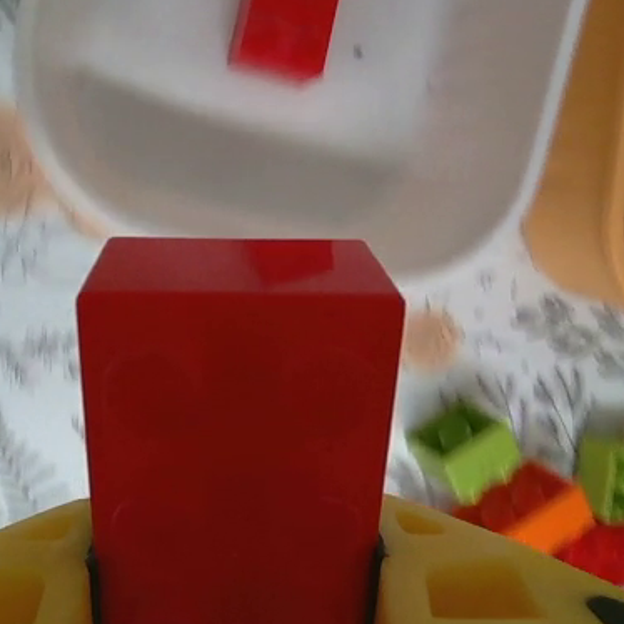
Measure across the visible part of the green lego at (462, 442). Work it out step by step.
True span ≈ 3.5 cm
Endpoints: (445, 413), (489, 485)
Span in the image = √((489 - 445)² + (485 - 413)²) = 84 px
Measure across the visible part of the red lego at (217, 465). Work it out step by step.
True span ≈ 3.1 cm
Endpoints: (89, 465), (384, 465)
Span in the image = 384 - 89 = 295 px
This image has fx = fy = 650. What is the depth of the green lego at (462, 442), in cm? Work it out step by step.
Distance = focal length × true span / span in the image = 650 × 3.5 / 84 = 27.1 cm
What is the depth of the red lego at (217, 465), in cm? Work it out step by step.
Distance = focal length × true span / span in the image = 650 × 3.1 / 295 = 6.8 cm
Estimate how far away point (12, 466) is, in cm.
24.8
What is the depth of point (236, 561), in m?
0.072
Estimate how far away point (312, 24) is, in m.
0.227
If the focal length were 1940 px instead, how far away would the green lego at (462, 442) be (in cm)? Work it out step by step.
Distance = focal length × true span / span in the image = 1940 × 3.5 / 84 = 80.8 cm
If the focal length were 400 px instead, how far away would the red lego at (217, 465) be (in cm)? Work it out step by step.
Distance = focal length × true span / span in the image = 400 × 3.1 / 295 = 4.2 cm
